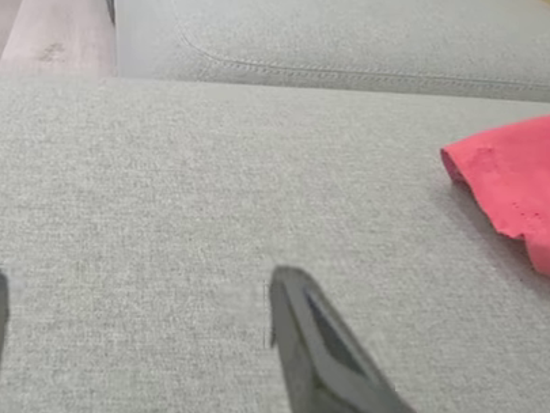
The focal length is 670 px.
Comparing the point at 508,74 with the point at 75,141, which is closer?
the point at 75,141

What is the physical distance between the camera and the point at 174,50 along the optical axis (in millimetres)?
666

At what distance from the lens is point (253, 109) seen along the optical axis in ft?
1.28

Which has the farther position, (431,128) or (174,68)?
(174,68)

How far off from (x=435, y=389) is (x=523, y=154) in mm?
135

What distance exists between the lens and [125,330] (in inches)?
8.12

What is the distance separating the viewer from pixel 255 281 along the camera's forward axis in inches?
9.43

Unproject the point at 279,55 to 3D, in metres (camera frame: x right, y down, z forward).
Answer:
(0.002, -0.140, 0.639)

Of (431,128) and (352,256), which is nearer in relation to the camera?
(352,256)

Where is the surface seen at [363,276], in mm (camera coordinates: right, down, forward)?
(31, 26, 255)

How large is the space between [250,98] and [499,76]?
14.17 inches

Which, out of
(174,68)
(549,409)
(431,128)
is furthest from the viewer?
(174,68)

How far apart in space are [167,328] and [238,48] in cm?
46.8

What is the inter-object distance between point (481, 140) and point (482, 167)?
0.053 feet

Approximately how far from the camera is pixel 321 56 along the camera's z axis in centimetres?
64.8

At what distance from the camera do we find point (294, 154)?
13.30 inches

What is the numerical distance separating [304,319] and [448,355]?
0.15 metres

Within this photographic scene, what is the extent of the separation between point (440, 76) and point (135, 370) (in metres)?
0.54

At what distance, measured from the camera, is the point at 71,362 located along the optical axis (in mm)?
191

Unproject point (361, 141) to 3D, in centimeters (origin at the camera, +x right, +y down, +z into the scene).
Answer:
(4.3, -3.3, 36.5)

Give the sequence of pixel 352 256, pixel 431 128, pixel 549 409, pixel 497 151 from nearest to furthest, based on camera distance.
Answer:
pixel 549 409, pixel 352 256, pixel 497 151, pixel 431 128

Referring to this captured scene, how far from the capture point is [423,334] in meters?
0.23

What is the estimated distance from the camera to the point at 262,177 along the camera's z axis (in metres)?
0.31
